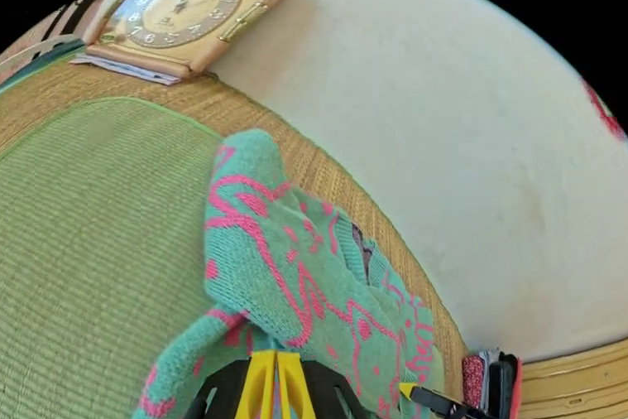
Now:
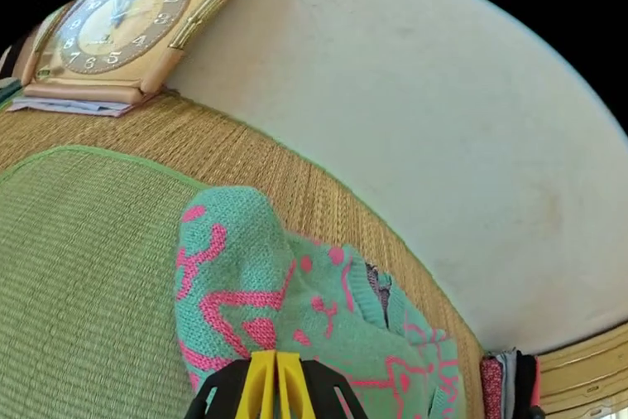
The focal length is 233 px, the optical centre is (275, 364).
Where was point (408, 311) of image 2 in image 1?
[388, 273]
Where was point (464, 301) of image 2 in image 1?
[449, 293]
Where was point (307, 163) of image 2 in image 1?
[314, 147]
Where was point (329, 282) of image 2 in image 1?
[319, 227]
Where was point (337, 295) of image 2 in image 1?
[324, 236]
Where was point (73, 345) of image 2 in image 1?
[120, 213]
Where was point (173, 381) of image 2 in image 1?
[189, 250]
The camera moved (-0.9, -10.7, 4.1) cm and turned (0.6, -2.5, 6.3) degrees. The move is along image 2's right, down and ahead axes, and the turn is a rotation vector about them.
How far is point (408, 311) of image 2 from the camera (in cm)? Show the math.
In image 1: (388, 273)
Lens distortion: too large to triangulate
Depth ≈ 35.1 cm
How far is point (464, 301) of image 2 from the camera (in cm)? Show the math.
In image 1: (449, 293)
Lens distortion: too large to triangulate
Depth ≈ 61.9 cm
